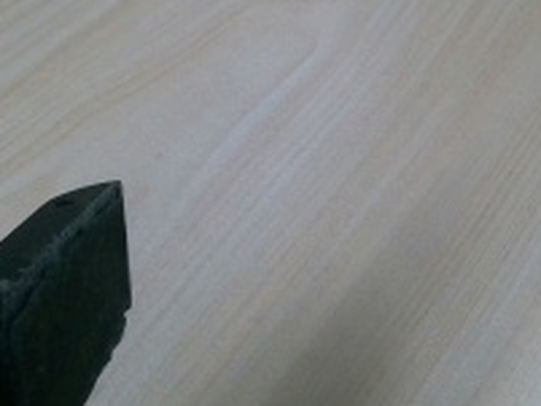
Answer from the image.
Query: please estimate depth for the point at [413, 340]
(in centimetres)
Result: 14.7 cm.
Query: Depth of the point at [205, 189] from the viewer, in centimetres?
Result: 16.2 cm.
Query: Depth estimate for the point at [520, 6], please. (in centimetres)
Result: 19.4 cm.
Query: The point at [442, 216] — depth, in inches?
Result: 6.3 in.
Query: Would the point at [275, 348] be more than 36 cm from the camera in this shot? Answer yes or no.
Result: No.
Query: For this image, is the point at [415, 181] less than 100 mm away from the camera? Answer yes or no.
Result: No.
